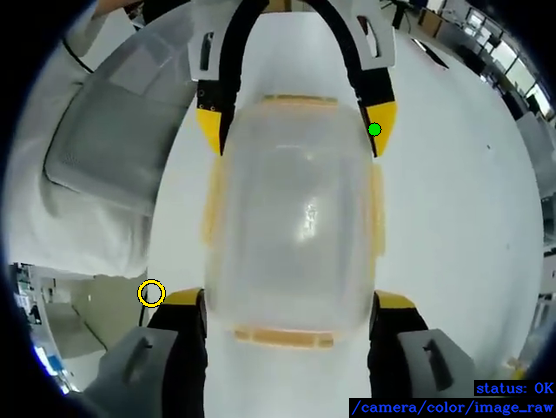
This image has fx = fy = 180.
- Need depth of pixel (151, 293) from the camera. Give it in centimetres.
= 17.2
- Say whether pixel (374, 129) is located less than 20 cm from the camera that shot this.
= yes
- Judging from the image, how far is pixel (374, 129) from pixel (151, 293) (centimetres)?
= 28.5
